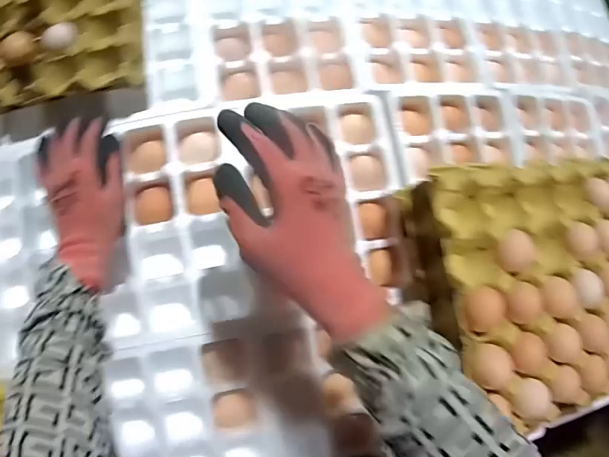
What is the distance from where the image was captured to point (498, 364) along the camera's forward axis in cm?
37.4

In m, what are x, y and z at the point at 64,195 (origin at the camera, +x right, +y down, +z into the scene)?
(-0.216, -0.035, 0.372)

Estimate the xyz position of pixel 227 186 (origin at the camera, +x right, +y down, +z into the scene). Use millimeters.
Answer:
(-53, -29, 310)

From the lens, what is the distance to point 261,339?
0.481 meters

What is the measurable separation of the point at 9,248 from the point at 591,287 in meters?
0.628

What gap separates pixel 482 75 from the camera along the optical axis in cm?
57.7

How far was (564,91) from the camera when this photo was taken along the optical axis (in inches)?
23.96

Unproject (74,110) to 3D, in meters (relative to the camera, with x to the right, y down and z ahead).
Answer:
(-0.254, -0.138, 0.451)

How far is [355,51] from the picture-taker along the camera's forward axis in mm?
539

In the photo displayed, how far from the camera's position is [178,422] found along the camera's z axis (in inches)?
19.33

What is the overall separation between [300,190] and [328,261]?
0.157 ft

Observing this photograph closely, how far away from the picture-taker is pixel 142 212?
48.2cm

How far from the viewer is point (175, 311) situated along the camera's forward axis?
473mm

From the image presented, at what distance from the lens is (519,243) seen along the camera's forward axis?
402 millimetres
